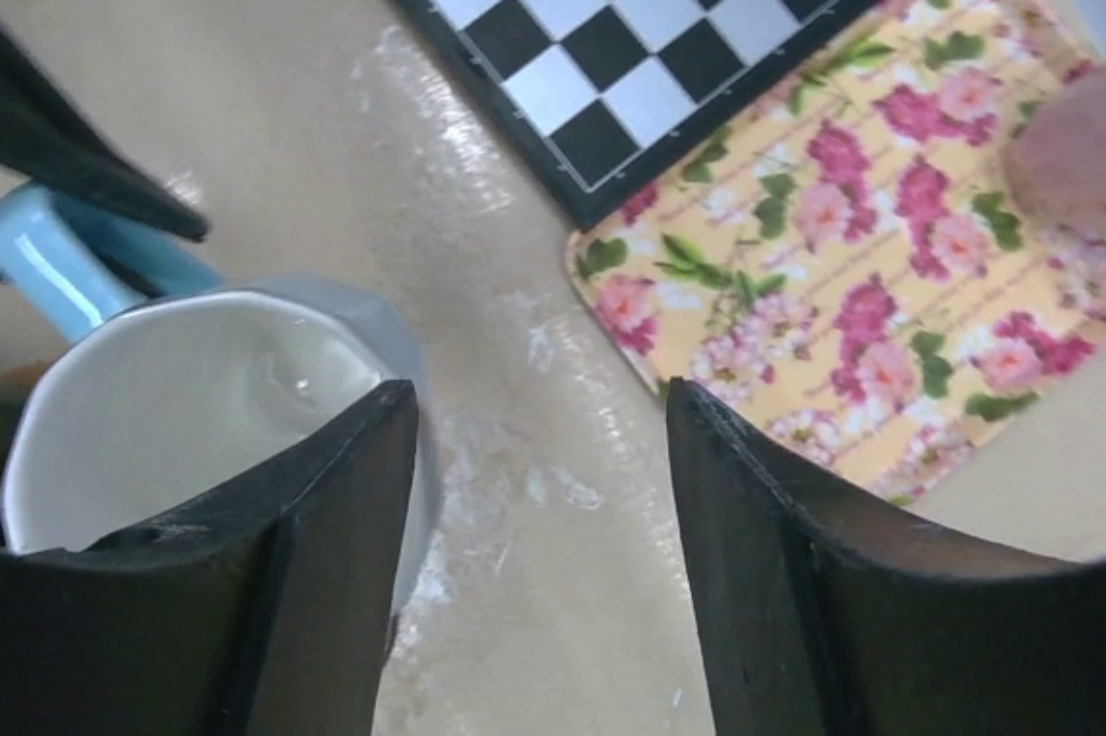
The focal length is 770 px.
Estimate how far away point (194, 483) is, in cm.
18.8
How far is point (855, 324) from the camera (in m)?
0.400
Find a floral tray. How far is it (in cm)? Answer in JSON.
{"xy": [835, 266], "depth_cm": 40.2}
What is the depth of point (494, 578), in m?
0.390
